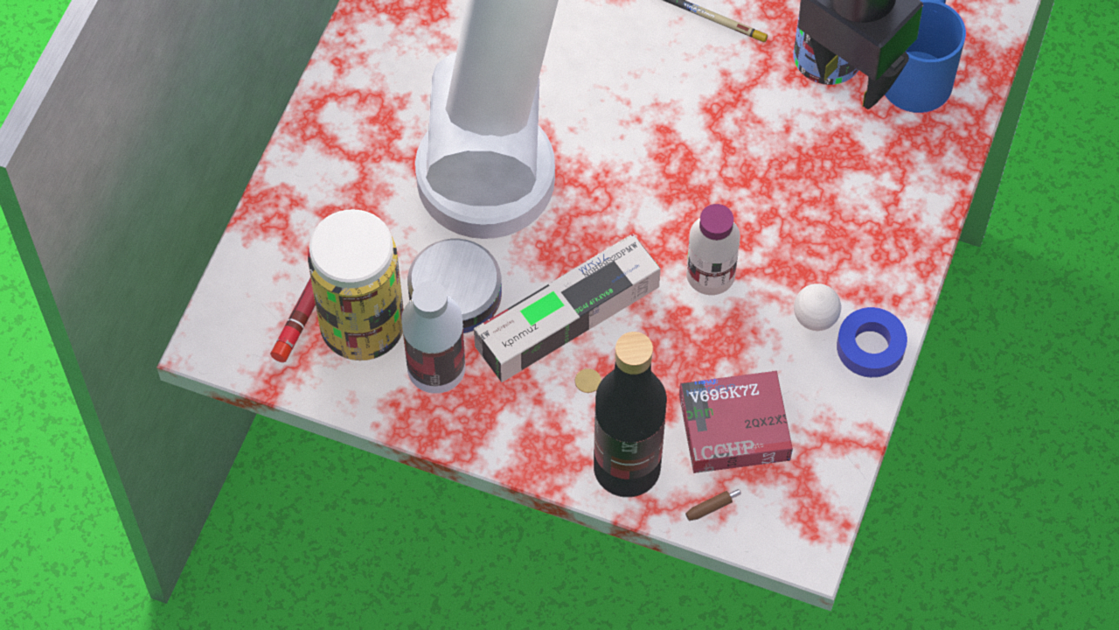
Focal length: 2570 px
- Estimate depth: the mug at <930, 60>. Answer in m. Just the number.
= 2.37
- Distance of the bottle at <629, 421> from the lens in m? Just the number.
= 2.13
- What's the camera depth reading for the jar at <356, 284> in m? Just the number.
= 2.19
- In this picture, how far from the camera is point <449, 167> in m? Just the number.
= 2.28
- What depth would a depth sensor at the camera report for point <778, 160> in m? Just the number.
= 2.42
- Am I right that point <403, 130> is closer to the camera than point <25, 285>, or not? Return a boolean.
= True
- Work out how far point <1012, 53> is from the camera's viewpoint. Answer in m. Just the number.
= 2.47
